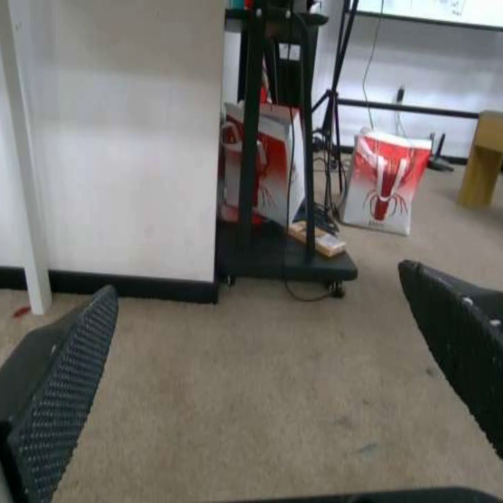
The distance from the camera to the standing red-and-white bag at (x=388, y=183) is 137.8 cm.
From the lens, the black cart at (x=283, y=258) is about 98.9 cm away.
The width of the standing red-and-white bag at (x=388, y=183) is 27.4 cm.
